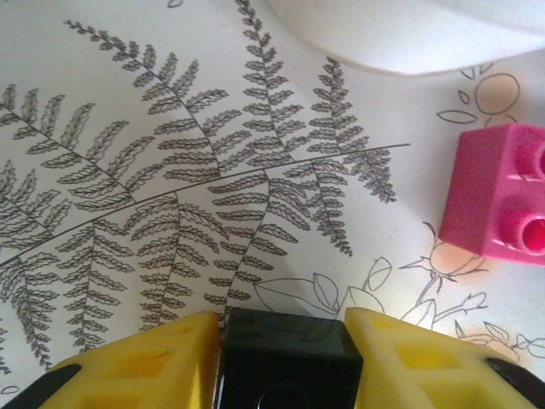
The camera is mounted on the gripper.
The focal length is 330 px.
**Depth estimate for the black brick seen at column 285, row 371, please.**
2.8 in.

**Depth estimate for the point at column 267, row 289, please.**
3.7 in.

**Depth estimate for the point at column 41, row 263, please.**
3.6 in.

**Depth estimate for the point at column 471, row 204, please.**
3.3 in.

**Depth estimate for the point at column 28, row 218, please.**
3.6 in.

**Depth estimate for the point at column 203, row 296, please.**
3.7 in.

